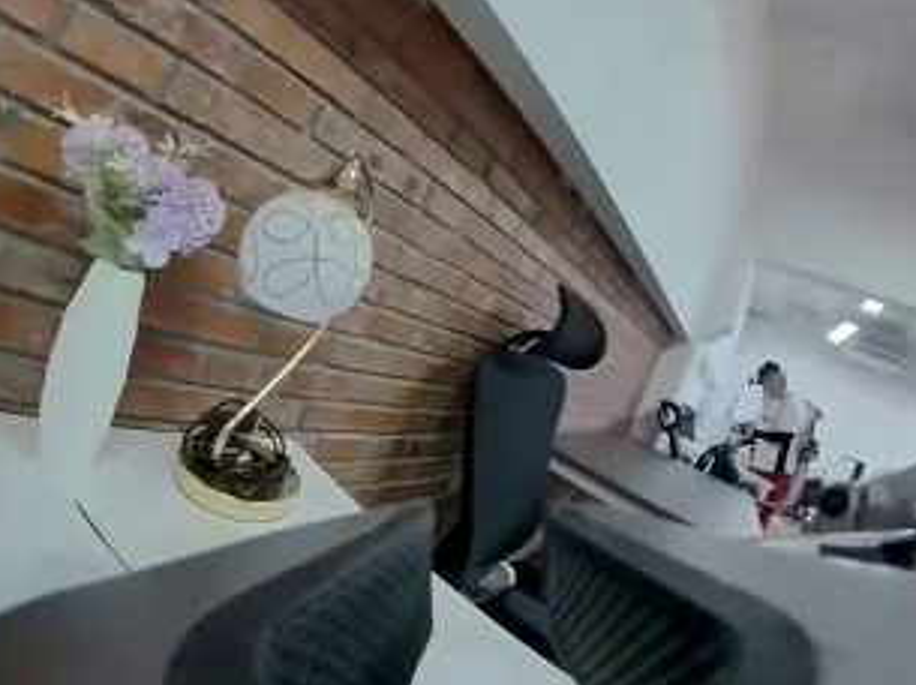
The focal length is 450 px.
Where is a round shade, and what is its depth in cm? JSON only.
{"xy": [307, 241], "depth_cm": 38.6}
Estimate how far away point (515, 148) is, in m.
0.919
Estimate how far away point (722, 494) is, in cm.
181.3
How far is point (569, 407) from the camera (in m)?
1.714
